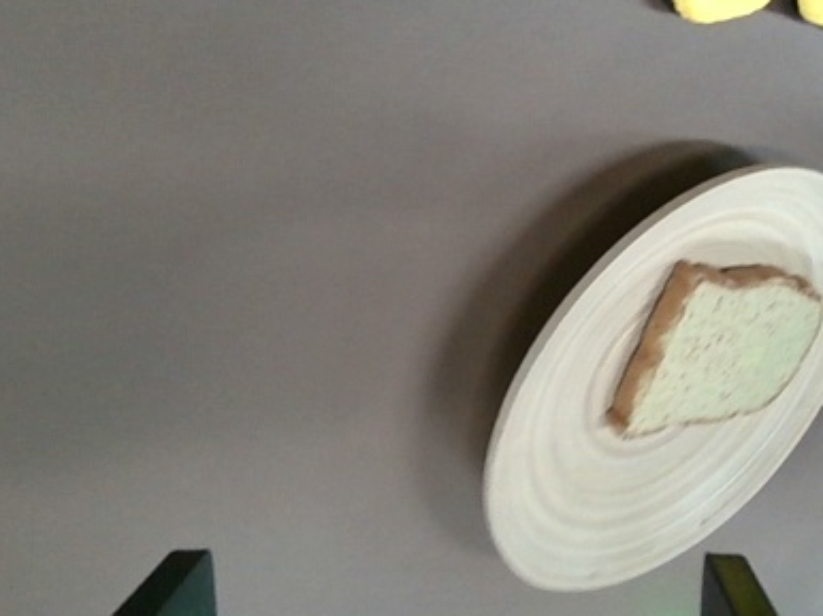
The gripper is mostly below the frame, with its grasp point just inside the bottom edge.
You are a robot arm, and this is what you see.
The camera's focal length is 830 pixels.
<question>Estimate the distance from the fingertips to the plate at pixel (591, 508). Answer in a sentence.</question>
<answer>The gap between the jaw tips and the plate is about 37.5 cm.</answer>
